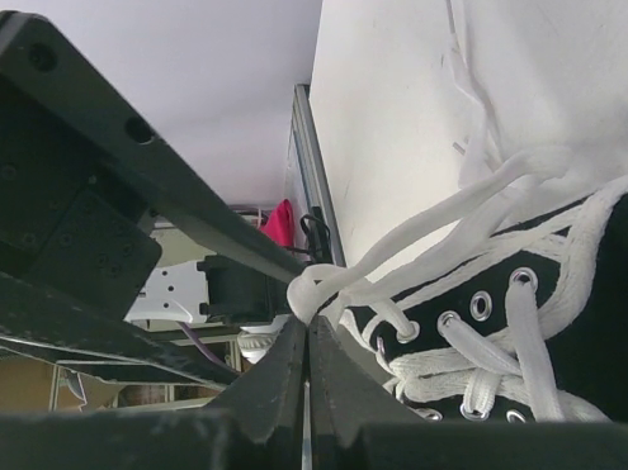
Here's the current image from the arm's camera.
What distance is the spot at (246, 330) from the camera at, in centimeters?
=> Maybe 56.3 centimeters.
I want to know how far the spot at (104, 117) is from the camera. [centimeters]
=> I'd estimate 15.5 centimeters.
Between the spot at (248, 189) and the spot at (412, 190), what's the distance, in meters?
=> ~0.627 meters
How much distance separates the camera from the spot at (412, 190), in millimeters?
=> Looks like 332 millimeters.
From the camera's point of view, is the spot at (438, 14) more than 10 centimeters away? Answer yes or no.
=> Yes
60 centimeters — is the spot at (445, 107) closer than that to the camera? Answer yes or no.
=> Yes
